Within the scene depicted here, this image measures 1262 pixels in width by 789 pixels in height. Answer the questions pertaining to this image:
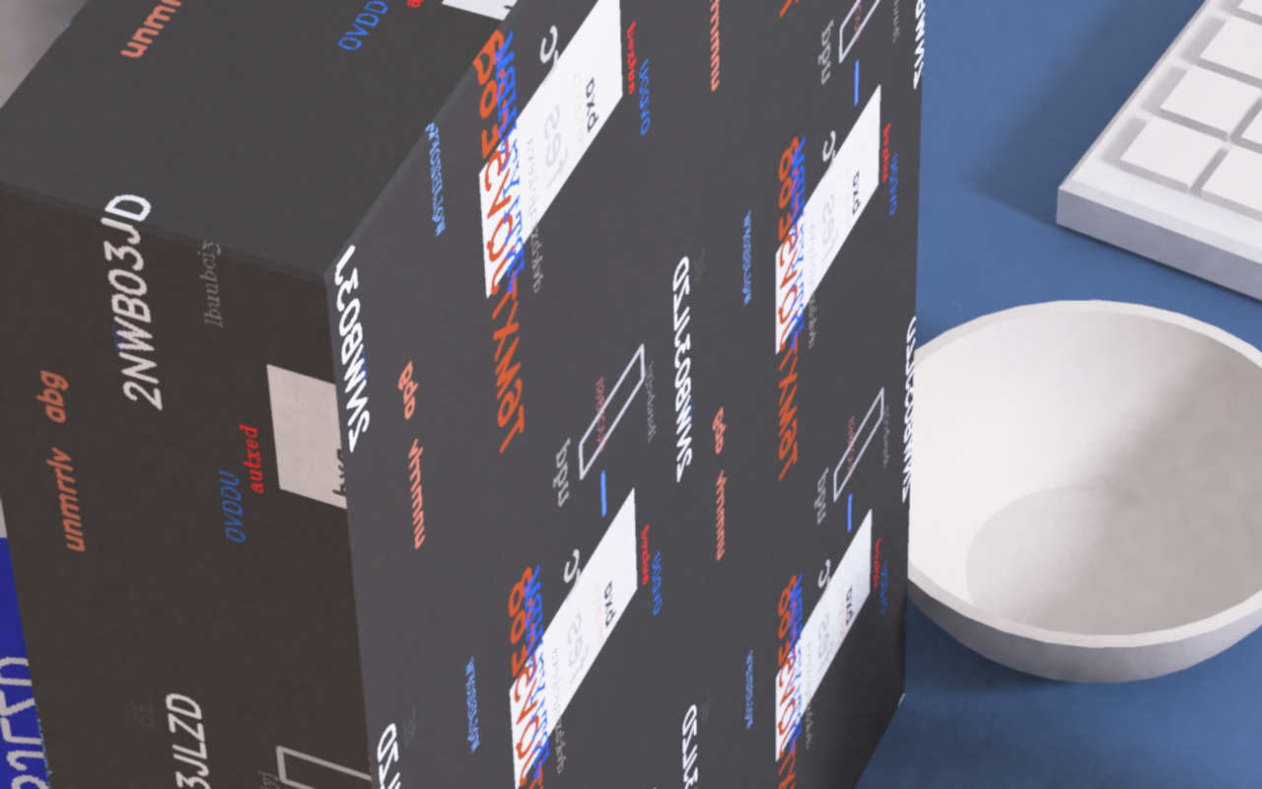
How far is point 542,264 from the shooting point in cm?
64.7

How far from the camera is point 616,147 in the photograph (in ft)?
2.17

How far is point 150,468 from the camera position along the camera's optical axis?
2.014ft

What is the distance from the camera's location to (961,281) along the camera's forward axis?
3.266 feet

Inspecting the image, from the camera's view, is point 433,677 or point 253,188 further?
point 433,677

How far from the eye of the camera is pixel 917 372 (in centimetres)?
93.0

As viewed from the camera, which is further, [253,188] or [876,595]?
[876,595]

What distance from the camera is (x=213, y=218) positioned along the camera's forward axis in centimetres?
58.3

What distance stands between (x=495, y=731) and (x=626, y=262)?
7.0 cm

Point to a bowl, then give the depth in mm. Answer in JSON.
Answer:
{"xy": [1087, 489], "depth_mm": 946}

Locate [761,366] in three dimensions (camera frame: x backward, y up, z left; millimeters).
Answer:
(-759, 5, -21)

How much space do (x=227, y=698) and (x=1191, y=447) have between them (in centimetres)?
34.5

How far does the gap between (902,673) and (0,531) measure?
22.7 centimetres

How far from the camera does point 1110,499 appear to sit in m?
0.94

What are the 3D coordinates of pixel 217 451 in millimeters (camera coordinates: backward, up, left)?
(-606, -7, 53)

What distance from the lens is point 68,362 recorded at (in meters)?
0.61

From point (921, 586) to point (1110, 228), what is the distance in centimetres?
13.9
